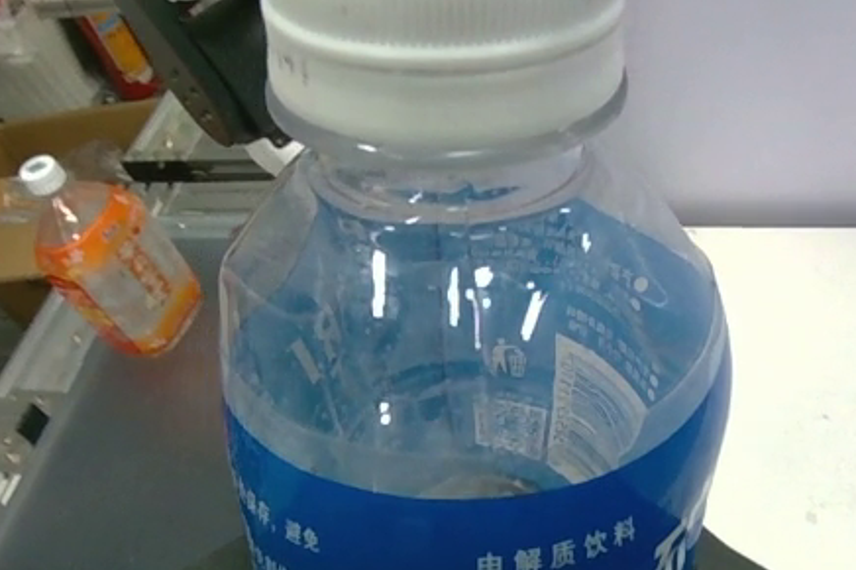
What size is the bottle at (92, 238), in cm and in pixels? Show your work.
Real span ≈ 19.8 cm
Edge pixels: (22, 168), (184, 331)
Span in pixels = sqrt((184 - 22)^2 + (331 - 168)^2) = 230 px
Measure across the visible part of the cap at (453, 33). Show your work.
Real span ≈ 3.0 cm
Edge pixels: (267, 33), (619, 33)
Span in pixels = 619 - 267 = 352 px
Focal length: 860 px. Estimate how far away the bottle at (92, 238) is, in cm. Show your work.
Depth = focal length * real span / span in pixels = 860 * 19.8 / 230 = 74.0 cm
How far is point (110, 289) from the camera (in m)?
0.74
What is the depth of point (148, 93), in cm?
254.7
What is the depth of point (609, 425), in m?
0.08
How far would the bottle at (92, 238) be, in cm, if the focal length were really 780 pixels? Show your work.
Depth = focal length * real span / span in pixels = 780 * 19.8 / 230 = 67.1 cm
